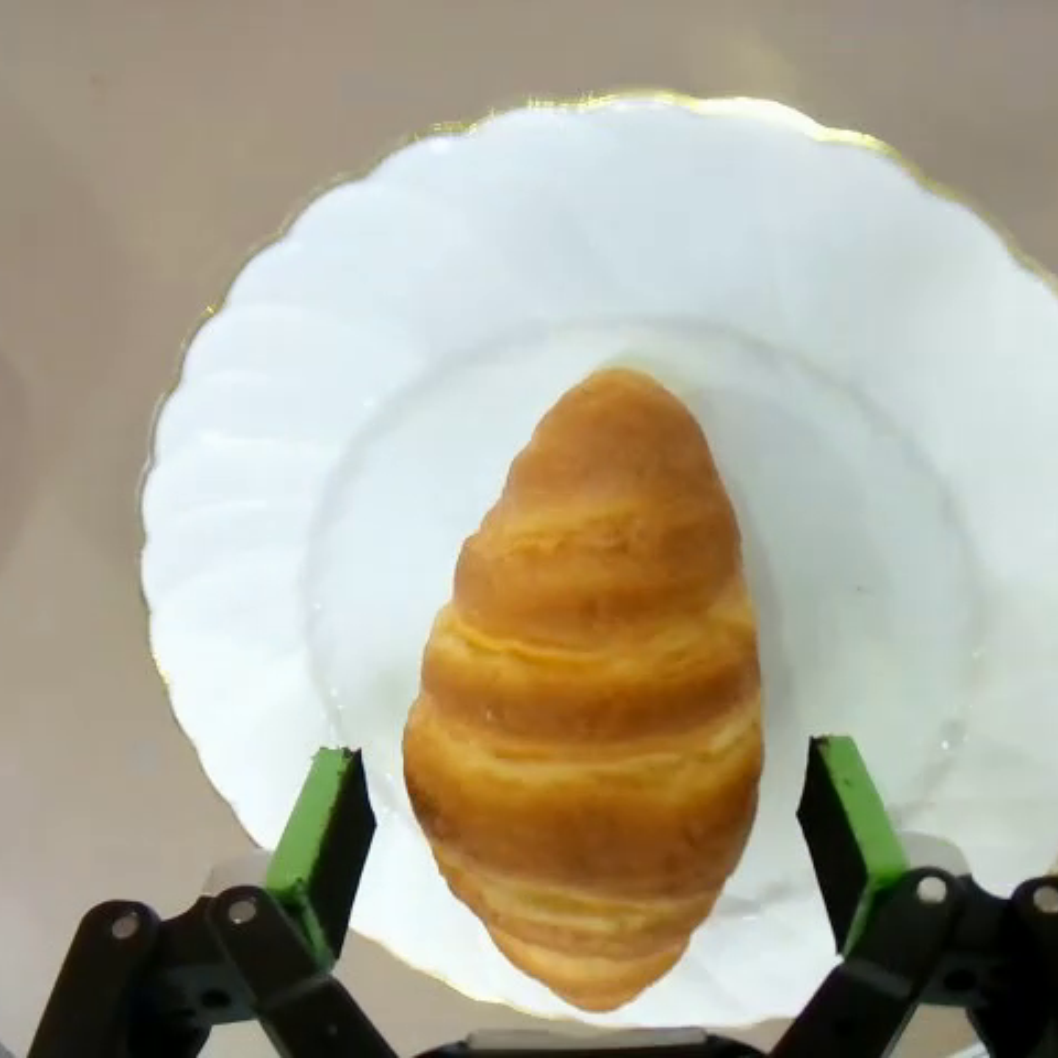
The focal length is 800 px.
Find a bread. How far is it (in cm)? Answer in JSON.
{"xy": [594, 662], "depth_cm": 12.4}
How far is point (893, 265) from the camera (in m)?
0.115
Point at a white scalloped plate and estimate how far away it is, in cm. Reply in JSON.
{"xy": [946, 285], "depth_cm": 11.4}
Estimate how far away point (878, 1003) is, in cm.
7.2
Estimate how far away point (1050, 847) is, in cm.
14.7
